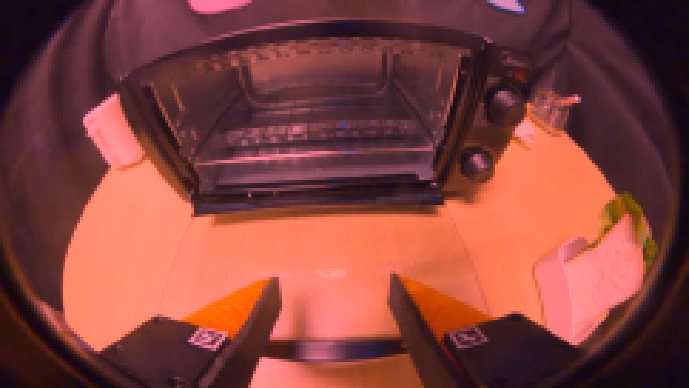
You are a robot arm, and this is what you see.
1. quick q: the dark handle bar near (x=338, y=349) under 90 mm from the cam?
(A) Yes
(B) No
B
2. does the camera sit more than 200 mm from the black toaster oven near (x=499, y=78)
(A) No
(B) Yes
A
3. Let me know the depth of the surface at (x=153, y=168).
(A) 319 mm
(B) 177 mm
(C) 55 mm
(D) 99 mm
A
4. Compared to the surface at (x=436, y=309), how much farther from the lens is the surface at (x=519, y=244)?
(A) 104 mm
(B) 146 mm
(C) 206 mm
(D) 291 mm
A
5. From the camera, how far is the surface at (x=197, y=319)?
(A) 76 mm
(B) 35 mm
A
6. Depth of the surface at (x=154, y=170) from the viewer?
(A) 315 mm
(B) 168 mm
A
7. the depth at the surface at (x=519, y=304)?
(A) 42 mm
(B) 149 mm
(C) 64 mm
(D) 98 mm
B
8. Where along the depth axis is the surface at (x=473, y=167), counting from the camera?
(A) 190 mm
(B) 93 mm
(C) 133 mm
A
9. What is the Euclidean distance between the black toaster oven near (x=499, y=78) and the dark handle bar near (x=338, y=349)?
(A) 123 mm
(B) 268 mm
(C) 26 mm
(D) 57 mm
B
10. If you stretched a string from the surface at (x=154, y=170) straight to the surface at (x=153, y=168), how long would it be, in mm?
10 mm.
